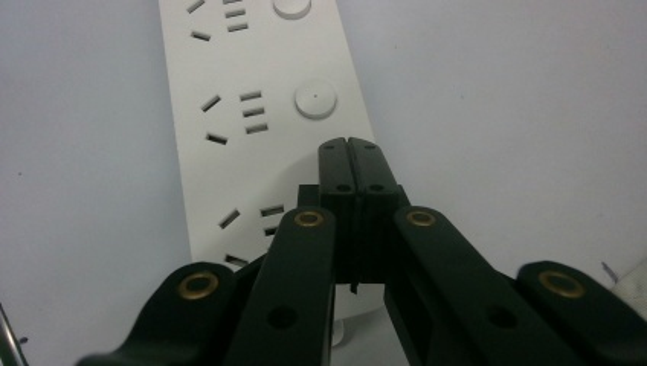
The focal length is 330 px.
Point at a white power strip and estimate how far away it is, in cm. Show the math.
Location: (266, 93)
Edge pixels: (176, 137), (365, 114)
Size in the image = √((365 − 176)² + (137 − 114)²) = 190 px
True size ≈ 7.0 cm
Distance from the camera = focal length × true size / size in the image = 330 × 7.0 / 190 = 12.2 cm
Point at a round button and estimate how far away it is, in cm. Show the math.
Location: (315, 95)
Edge pixels: (295, 99), (336, 99)
Size in the image = 336 − 295 = 41 px
True size ≈ 1.5 cm
Distance from the camera = focal length × true size / size in the image = 330 × 1.5 / 41 = 12.1 cm
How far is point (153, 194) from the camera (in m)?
0.143
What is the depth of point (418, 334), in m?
0.065
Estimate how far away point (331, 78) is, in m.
0.124
